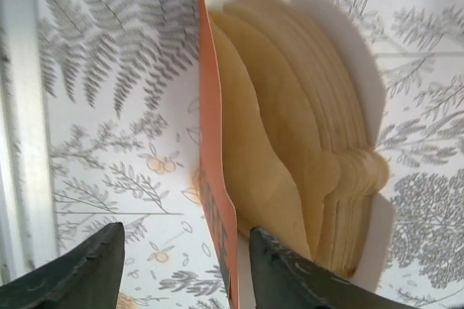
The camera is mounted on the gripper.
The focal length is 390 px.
(1) Where does the floral-patterned table cover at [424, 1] sit laterally compared with the fingertips, in centimetres? Return JSON. Count left as positive.
Solution: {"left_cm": -13.5}
(2) Does the TCP fall short of the floral-patterned table cover after 30 centimeters along its heading? Return JSON.
Solution: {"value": false}
